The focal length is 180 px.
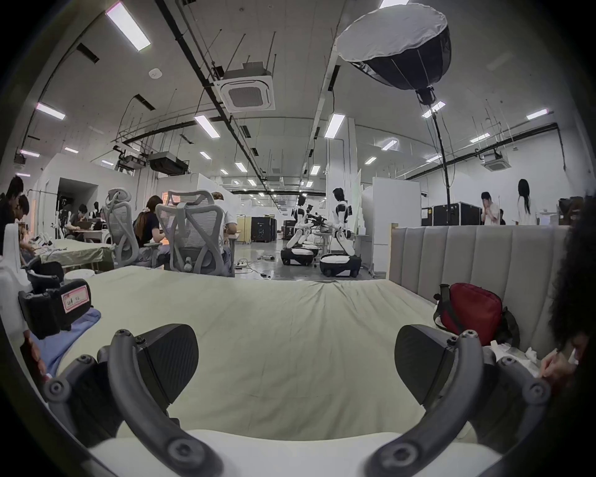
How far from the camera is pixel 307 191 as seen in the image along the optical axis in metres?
7.612

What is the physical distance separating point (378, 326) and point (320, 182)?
7.595 meters

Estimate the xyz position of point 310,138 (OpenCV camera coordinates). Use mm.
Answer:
(430, -3619, 5686)

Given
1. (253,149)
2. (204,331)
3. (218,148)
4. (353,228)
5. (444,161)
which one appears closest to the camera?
(204,331)

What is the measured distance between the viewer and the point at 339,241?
2971mm

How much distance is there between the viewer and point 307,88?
3709mm

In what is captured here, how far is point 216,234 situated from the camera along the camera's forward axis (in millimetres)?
1129

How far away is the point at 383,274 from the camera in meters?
2.820

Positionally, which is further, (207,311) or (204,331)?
(207,311)

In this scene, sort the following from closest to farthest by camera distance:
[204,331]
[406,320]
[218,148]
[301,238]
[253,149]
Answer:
[204,331] → [406,320] → [301,238] → [218,148] → [253,149]

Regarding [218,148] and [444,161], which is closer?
[444,161]

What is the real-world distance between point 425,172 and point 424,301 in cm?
789.2

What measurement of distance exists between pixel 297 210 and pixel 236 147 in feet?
15.775

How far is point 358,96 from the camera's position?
12.842 feet

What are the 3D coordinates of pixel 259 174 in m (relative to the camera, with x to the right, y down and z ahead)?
(-1.798, -2.922, 7.633)

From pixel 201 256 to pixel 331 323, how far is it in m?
1.010

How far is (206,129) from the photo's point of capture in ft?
11.805

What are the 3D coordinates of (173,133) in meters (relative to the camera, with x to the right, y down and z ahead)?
(-4.971, -4.202, 5.086)

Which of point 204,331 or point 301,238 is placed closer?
point 204,331

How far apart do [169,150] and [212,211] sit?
7.177 meters

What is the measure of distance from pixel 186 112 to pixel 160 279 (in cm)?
558.5

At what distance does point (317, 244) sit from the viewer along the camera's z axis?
425.2cm

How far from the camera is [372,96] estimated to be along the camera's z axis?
3790mm
